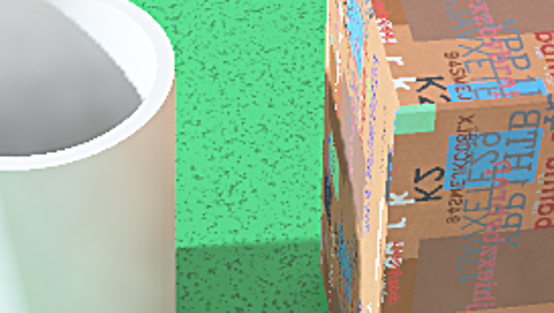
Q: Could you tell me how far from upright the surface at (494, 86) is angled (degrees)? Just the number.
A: 90
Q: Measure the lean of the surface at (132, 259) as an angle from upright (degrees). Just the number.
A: 4
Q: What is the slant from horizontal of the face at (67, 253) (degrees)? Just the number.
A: 87
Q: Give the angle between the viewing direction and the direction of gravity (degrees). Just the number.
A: 47
